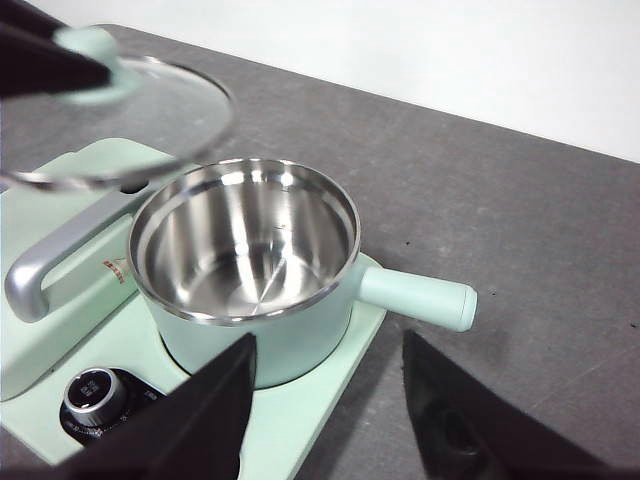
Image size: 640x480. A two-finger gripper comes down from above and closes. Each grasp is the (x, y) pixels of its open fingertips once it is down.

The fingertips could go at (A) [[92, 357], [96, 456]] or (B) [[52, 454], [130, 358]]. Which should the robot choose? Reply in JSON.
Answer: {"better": "A", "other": "blocked"}

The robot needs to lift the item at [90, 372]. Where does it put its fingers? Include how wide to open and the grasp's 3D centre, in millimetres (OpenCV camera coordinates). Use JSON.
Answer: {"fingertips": [[52, 378], [145, 432]], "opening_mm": 83, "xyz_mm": [-154, 110, 302]}

